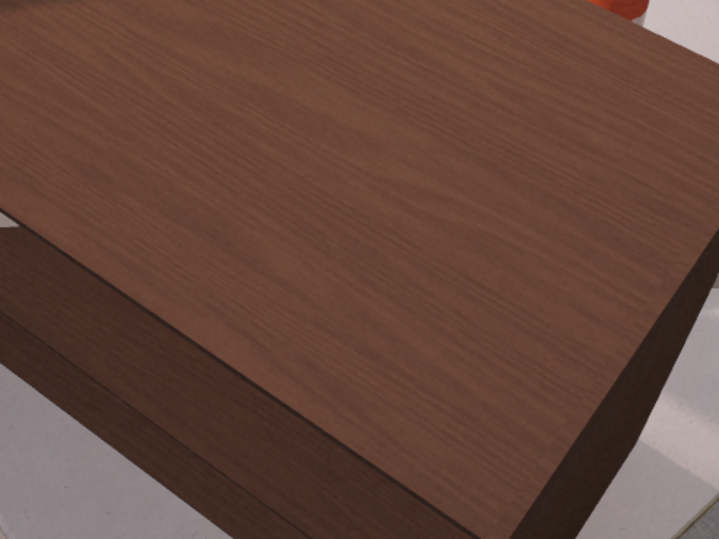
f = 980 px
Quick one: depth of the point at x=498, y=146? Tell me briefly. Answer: Estimated at 34.9 centimetres.
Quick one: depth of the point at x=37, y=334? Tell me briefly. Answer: Estimated at 50.7 centimetres.
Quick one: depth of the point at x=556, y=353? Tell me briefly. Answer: Estimated at 30.4 centimetres.
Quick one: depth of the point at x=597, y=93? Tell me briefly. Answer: Estimated at 35.9 centimetres.
